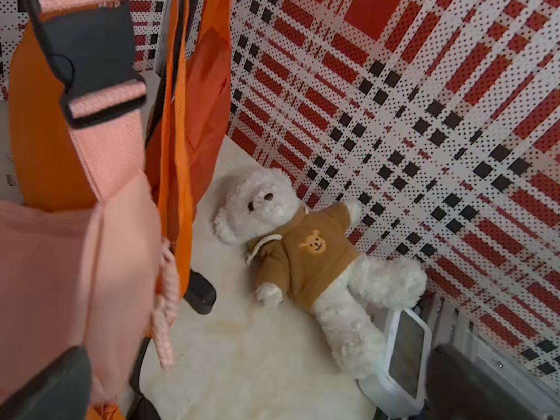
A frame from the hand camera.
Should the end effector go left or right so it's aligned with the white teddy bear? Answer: Right
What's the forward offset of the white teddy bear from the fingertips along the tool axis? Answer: ~31.0 centimetres
